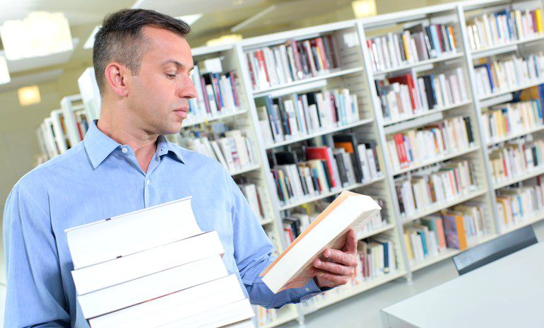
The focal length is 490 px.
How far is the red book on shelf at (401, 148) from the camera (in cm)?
416.0
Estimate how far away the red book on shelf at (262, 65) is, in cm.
368.4
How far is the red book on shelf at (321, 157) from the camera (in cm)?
390.6
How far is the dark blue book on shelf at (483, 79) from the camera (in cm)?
458.0
